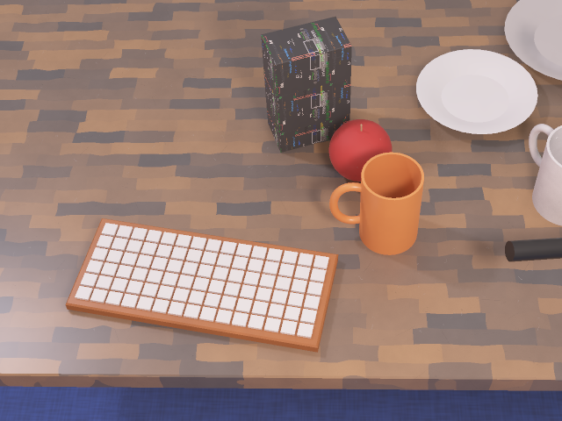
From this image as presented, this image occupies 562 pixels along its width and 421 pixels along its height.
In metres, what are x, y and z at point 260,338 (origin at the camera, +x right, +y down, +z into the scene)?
(-0.023, 0.146, 1.041)

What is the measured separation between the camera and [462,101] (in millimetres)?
1264

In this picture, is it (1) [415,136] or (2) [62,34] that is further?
(2) [62,34]

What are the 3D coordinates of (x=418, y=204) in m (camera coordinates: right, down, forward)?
(0.159, -0.007, 1.065)

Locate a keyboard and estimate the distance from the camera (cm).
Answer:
(206, 284), 108.1 cm

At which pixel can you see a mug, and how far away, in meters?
(382, 214), 1.057 meters

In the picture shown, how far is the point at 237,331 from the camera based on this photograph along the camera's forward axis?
3.427ft

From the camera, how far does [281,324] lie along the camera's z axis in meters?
1.047

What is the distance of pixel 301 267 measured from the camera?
1091 mm

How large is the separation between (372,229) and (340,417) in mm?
739

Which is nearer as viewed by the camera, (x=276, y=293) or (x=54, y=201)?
(x=276, y=293)

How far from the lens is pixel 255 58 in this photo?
134.1 centimetres

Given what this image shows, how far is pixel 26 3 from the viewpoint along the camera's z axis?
1440mm

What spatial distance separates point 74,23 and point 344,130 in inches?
19.90

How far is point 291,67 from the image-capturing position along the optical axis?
1112 millimetres

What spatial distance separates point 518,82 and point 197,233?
496 millimetres

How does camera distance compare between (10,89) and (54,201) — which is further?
(10,89)

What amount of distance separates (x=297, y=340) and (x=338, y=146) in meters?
0.259

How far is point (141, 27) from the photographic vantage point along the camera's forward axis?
139.3cm
